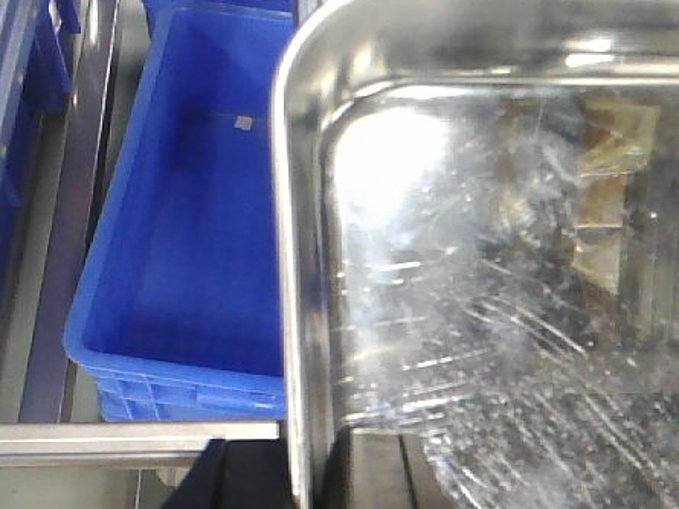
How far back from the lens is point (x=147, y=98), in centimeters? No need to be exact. Looks like 73 cm.
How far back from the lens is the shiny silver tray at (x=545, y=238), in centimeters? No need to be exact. Looks like 19 cm.
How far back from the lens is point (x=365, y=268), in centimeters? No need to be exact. Looks like 18 cm.
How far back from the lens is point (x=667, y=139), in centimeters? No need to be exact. Looks like 21 cm.
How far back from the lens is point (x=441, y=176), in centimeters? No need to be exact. Looks like 19 cm.
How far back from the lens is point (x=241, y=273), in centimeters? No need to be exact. Looks like 80 cm.
